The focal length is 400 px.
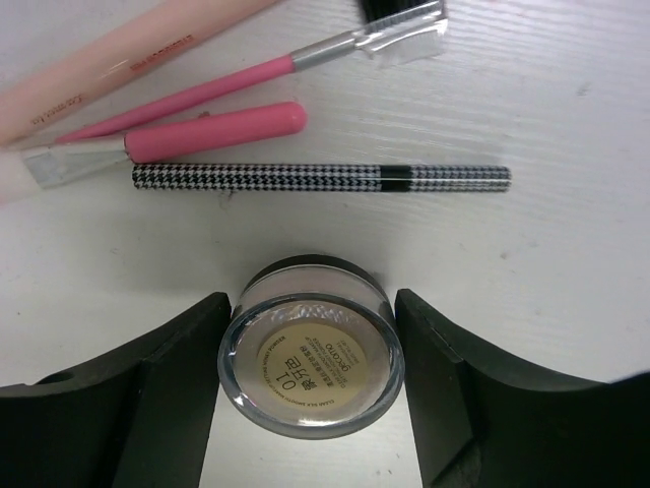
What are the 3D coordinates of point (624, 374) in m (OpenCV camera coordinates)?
(0.143, 0.061, 0.190)

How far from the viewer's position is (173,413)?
0.093 metres

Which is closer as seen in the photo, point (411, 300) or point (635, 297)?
point (411, 300)

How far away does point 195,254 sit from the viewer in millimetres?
155

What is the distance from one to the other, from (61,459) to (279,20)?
0.123m

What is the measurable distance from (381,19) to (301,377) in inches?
4.40

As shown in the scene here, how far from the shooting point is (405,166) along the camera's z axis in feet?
0.470

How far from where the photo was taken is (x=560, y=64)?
133 mm

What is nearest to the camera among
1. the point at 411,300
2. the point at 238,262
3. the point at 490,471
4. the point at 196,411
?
the point at 490,471

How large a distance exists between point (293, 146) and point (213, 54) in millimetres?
38

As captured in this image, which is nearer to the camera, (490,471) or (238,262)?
(490,471)

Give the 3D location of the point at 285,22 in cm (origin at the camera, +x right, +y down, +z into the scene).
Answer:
(-1.3, -7.0, 12.4)

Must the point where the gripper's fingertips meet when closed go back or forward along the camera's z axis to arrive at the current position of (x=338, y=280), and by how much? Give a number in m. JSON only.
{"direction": "back", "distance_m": 0.018}

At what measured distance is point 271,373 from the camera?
120 mm

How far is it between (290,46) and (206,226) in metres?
0.070

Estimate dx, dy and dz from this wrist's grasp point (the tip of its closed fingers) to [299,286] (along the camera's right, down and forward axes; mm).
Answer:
(-3, -7, -26)

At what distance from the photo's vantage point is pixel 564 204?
15.4cm

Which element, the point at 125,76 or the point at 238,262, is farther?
the point at 238,262

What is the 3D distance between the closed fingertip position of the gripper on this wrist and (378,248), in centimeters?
3.3

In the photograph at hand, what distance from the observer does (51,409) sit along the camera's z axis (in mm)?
53

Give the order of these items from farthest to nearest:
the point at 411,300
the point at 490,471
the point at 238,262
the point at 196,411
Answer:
the point at 238,262 > the point at 411,300 > the point at 196,411 > the point at 490,471

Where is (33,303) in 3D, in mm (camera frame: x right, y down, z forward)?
(-119, 23, 161)

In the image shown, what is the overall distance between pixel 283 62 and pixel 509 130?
8.2 cm

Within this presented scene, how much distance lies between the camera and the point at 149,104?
131 mm

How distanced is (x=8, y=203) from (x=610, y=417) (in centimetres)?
18.0

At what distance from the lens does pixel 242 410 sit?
0.123m

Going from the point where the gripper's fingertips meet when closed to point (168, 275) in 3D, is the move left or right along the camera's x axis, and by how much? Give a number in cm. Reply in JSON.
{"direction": "left", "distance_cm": 5.8}
